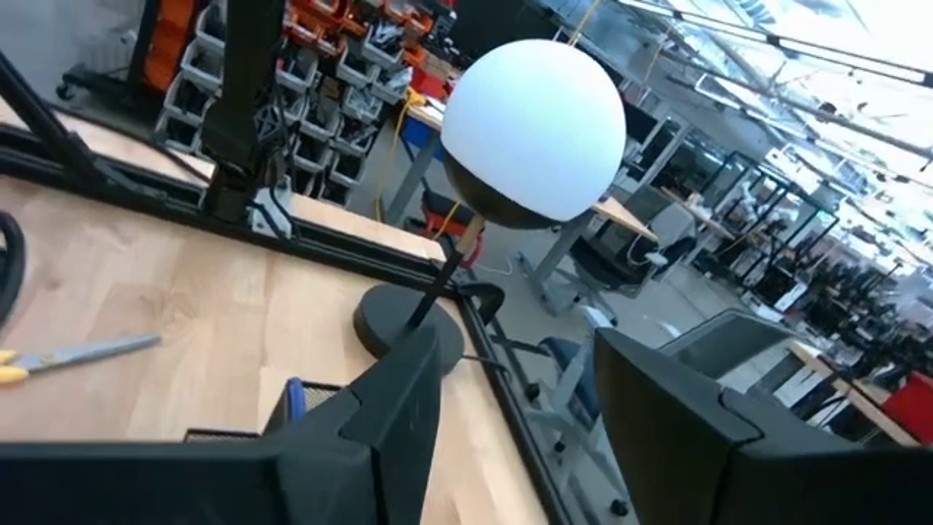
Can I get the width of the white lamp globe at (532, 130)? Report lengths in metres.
Roughly 0.182 m
